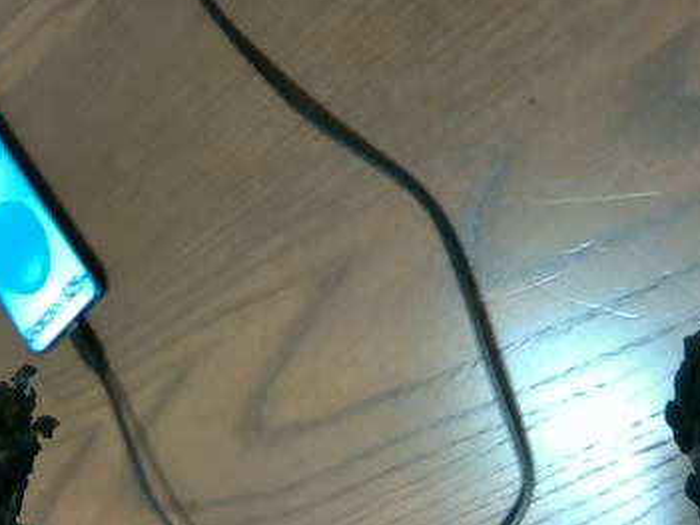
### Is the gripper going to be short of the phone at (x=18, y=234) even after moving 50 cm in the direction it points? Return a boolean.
false

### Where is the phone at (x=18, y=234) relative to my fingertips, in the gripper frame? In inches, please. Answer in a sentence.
Move the gripper 6.9 in left, 4.2 in down and 9.7 in forward.

